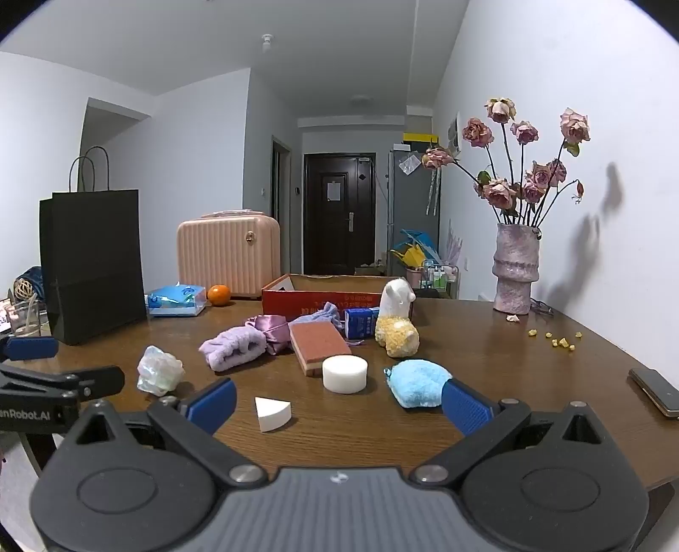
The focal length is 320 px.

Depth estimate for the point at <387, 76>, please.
Depth: 2.86 m.
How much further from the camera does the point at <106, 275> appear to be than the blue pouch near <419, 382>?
By about 0.21 m.
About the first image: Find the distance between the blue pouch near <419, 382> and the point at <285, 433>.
0.16 m or so.
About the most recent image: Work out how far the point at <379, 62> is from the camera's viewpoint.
Roughly 2.51 m.
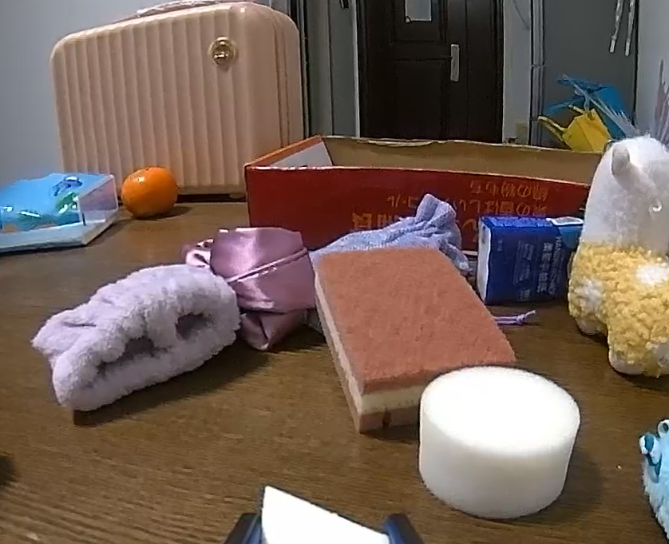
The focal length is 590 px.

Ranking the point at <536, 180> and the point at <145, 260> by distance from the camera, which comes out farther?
the point at <145, 260>
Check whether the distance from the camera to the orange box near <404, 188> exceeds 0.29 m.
yes
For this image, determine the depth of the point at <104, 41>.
0.65 m.
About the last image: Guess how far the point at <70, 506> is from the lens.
The camera is 0.20 m from the point at <70, 506>.
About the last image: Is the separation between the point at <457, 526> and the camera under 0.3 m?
yes
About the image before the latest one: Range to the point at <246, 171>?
It's roughly 2.91 m from the lens.
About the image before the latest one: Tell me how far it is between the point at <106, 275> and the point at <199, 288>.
About 0.25 m apart.
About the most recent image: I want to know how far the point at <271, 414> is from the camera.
The point at <271, 414> sits about 0.26 m away.
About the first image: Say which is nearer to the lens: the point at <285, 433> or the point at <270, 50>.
I'd say the point at <285, 433>.
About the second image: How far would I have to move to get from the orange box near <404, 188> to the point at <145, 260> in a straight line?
roughly 0.22 m
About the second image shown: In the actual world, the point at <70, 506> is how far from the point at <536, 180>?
roughly 0.37 m
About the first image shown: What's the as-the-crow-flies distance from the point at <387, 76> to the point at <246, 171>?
roughly 1.93 m
